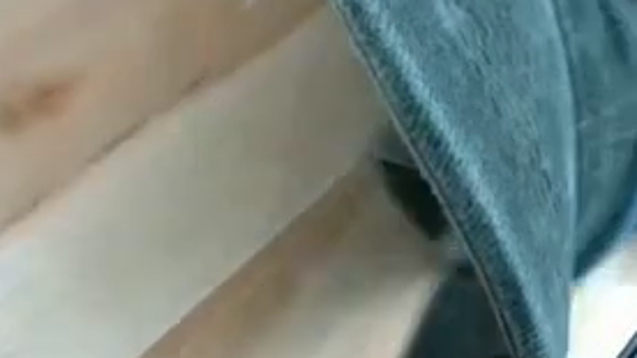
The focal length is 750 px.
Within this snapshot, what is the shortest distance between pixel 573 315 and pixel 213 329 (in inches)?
6.80

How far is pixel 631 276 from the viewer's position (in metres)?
0.331

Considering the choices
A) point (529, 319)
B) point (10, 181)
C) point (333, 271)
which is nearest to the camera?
point (529, 319)

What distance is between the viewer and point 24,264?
176 mm

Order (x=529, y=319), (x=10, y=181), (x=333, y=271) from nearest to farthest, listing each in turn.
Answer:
1. (x=529, y=319)
2. (x=10, y=181)
3. (x=333, y=271)

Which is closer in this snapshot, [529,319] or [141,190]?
[529,319]

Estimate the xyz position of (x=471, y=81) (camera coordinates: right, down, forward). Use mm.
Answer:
(20, -13, 97)

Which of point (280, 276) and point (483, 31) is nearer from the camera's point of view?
point (483, 31)

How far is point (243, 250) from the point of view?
0.679ft

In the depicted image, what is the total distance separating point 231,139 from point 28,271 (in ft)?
0.180

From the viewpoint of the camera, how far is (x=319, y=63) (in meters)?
0.208

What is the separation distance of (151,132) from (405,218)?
0.086 m

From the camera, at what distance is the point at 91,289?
18.6 centimetres

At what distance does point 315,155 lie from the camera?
21.3 cm

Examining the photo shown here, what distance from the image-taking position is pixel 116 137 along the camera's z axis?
0.596ft

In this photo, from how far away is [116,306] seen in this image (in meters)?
0.190

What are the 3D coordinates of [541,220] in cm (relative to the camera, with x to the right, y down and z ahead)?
(3.0, 0.5, 9.9)

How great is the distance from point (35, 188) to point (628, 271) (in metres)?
0.257

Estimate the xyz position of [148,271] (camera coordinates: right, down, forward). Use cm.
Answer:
(-4.0, 2.3, 19.3)

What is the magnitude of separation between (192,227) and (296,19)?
5.9cm

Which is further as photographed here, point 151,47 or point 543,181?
point 151,47

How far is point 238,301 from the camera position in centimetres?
21.0

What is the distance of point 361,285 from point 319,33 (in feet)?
0.253
